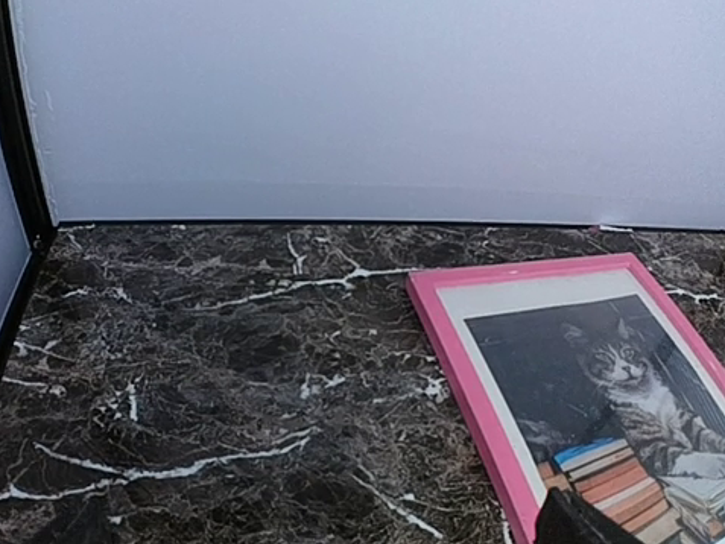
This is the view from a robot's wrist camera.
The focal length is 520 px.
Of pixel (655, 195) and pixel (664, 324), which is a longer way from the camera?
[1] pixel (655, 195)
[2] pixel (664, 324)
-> [1]
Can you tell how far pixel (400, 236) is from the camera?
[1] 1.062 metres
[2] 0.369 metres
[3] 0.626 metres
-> [3]
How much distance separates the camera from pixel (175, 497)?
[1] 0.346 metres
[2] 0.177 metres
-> [1]
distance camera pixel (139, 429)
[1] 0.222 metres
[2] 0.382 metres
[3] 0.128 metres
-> [2]
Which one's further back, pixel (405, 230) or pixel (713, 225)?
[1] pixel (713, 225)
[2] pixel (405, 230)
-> [1]
